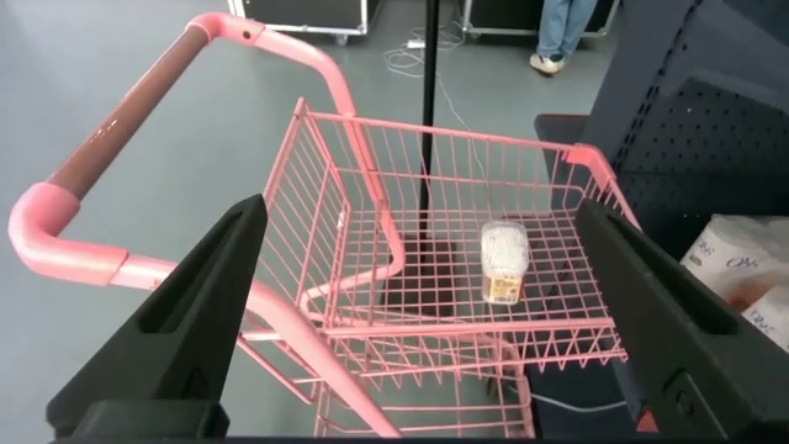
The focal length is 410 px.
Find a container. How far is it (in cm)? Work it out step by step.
Position in the image: (503, 252)
Opposite edges: (504, 221), (504, 304)
Size in the image = 304 - 221 = 83 px
True size ~ 11.3 cm
Distance from the camera = focal length * true size / size in the image = 410 * 11.3 / 83 = 55.8 cm
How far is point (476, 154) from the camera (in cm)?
171.2
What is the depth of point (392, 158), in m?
1.694
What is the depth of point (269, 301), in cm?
32.2
